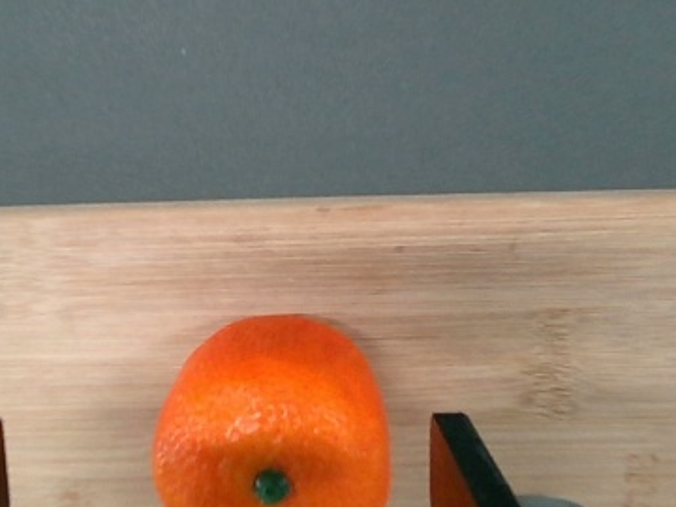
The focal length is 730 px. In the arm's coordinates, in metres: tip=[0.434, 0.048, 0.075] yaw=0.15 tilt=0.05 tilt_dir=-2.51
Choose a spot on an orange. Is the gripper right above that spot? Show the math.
Orange: pixel (271, 447)
Going straight down, the gripper lands at: (229, 424)
Gap right in the image ≈ 0.010 m
Gap up in the image ≈ -0.005 m
Image right, in the arm's axes = (cos(yaw), sin(yaw)) = (cos(0.15), sin(0.15)) = (0.989, 0.149)
Image up, in the arm's axes = (-sin(yaw), cos(yaw)) = (-0.149, 0.989)
Move = gap right × image right + gap up × image up = 0.010 × (0.989, 0.149) + (-0.005) × (-0.149, 0.989) = (0.011, -0.003) m
New position = tip + move = (0.434, 0.048) + (0.011, -0.003) = (0.445, 0.045) m
Distance to move = √(0.011² + (-0.003)²) = 0.011 m
Lined up (within 0.02 m)? 0.011 < 0.02, so yes
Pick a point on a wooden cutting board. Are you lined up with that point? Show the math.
Wooden cutting board: pixel (564, 320)
Going straight down, the gripper lands at: (229, 424)
Gap right in the image ≈ 0.102 m
Gap up in the image ≈ 0.011 m
Image right, in the arm's axes = (cos(yaw), sin(yaw)) = (cos(0.15), sin(0.15)) = (0.989, 0.149)
Image up, in the arm's axes = (-sin(yaw), cos(yaw)) = (-0.149, 0.989)
Move = gap right × image right + gap up × image up = 0.102 × (0.989, 0.149) + 0.011 × (-0.149, 0.989) = (0.099, 0.026) m
New position = tip + move = (0.434, 0.048) + (0.099, 0.026) = (0.533, 0.074) m
Distance to move = √(0.099² + 0.026²) = 0.102 m
Lined up (within 0.02 m)? 0.102 ≥ 0.02, so no
